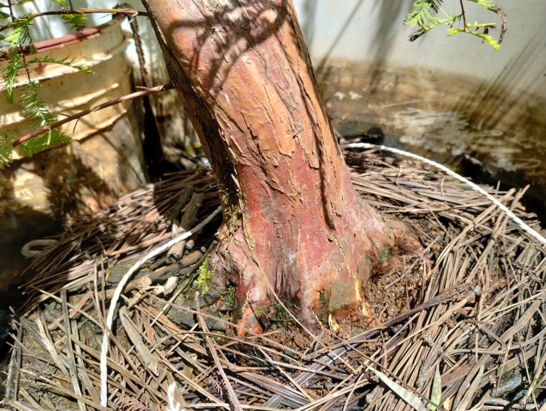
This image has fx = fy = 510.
Determine the length of the tree base near (310, 273). In cm, please. Format: JSON
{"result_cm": 20.2}

Tell me the distance between the camera and the brown stem near (91, 110). In cm, please. Format: JSON
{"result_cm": 39.9}

what depth is the tree base near (310, 273) at
In cm, please. Format: JSON
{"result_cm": 48.8}

